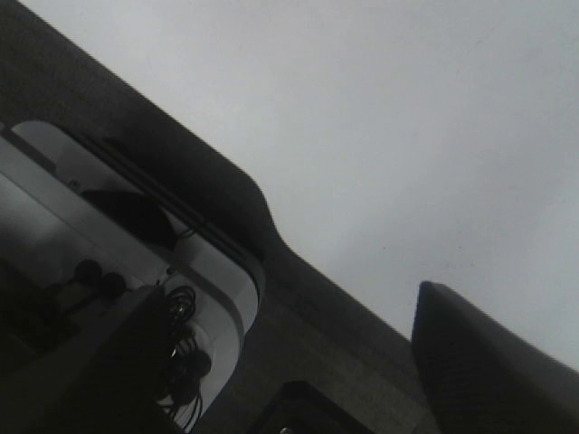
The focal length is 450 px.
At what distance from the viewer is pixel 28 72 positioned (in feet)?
3.780

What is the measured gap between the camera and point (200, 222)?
839mm

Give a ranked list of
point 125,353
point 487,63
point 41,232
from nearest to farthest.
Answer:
point 125,353 < point 487,63 < point 41,232

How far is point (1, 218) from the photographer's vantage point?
1.731 ft

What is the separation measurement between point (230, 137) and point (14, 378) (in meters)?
0.245

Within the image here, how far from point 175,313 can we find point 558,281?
1.239 feet

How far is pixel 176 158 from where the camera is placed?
3.630 feet

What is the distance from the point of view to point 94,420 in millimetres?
78

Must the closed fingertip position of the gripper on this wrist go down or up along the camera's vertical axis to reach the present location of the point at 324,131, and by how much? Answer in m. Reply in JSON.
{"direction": "up", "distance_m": 0.078}

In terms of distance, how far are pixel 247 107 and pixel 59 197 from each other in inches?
13.54

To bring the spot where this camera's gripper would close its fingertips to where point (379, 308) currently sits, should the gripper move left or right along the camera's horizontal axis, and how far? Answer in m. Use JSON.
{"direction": "right", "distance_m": 0.060}

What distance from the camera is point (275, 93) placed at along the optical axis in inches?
11.96

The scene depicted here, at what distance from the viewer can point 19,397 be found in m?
0.068

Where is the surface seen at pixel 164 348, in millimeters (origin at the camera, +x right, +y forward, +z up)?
(-32, 116, -38)

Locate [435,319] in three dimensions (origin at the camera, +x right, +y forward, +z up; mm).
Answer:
(34, 106, -28)

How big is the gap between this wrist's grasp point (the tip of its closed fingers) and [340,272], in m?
0.190

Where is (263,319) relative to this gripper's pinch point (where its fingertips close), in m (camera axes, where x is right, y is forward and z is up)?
(-0.066, 1.024, -0.271)

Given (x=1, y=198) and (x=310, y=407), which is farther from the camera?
(x=1, y=198)

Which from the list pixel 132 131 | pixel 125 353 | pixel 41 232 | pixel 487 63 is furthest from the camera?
pixel 132 131

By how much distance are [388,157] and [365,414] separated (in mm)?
1032

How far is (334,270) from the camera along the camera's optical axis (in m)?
0.307

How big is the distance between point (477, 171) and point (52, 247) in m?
0.463

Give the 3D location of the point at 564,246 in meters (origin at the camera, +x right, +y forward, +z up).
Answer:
(0.179, 0.298, -0.030)

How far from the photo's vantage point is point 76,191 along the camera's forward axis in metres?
0.554

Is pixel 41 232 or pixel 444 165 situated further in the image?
pixel 41 232

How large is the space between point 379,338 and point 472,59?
3.105 feet

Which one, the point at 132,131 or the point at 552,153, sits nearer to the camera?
the point at 552,153
